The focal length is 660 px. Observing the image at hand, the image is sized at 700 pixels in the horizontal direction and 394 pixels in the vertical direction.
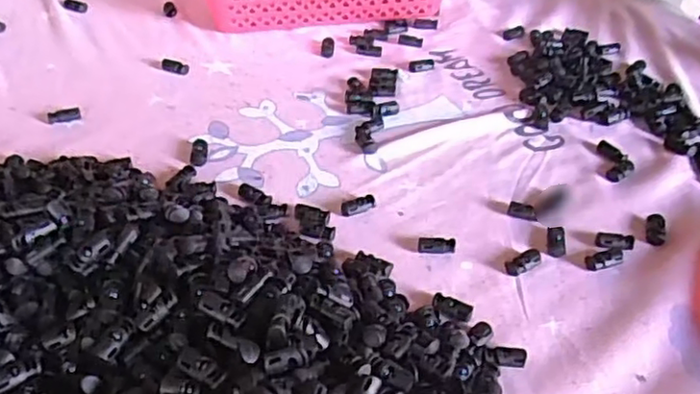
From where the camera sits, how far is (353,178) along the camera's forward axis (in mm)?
550

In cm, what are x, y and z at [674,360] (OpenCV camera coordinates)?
(20.7, 10.5, 41.9)

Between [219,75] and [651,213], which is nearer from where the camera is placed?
[651,213]

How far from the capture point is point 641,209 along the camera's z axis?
52.9 centimetres

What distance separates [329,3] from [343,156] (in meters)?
0.229

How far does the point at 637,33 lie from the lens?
30.36 inches

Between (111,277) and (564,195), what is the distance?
0.358 metres

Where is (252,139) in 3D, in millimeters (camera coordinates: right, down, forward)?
(-87, -51, 586)

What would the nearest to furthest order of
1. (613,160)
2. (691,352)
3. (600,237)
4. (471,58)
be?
1. (691,352)
2. (600,237)
3. (613,160)
4. (471,58)

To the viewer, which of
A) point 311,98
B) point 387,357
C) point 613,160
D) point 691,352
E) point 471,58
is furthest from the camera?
point 471,58

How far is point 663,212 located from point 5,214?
0.482 metres

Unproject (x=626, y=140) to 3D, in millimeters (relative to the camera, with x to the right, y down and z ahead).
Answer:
(254, -52, 602)

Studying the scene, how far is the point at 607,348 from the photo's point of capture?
1.396 ft

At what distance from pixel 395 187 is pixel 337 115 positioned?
113 mm

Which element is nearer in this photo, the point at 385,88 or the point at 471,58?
the point at 385,88

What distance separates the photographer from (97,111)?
60.8cm

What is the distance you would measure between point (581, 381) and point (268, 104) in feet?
1.230

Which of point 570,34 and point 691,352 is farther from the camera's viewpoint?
point 570,34

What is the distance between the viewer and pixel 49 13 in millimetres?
747

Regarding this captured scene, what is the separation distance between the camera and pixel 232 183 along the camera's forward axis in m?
0.535

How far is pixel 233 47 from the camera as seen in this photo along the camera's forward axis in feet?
2.347

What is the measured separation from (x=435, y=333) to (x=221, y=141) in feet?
0.902

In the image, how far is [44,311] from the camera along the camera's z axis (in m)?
0.381
